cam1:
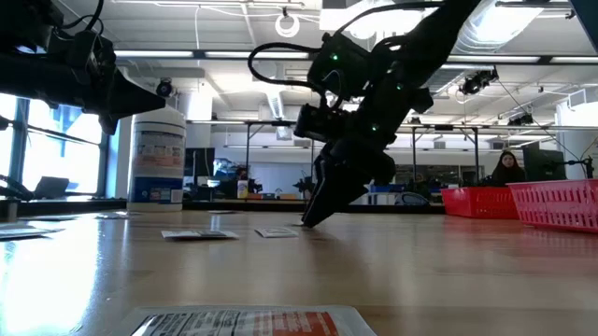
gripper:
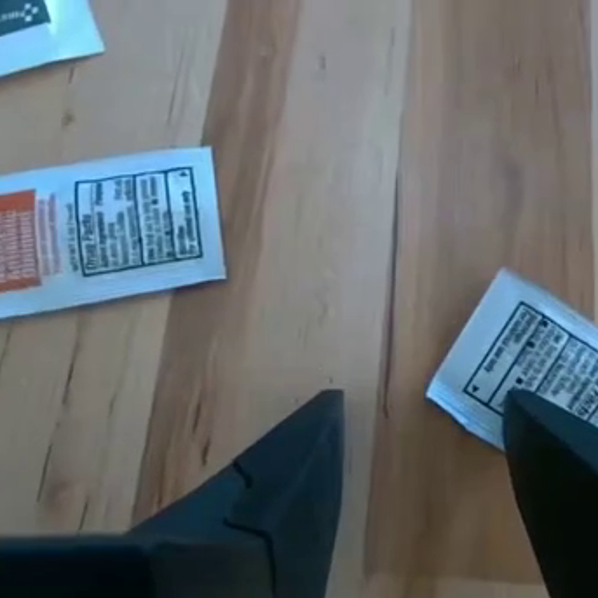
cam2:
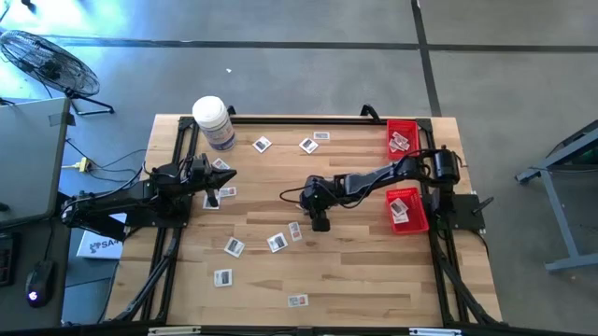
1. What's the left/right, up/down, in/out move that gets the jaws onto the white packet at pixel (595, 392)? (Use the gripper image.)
3.4 cm to the right, then 0.1 cm up, then 0.5 cm forward
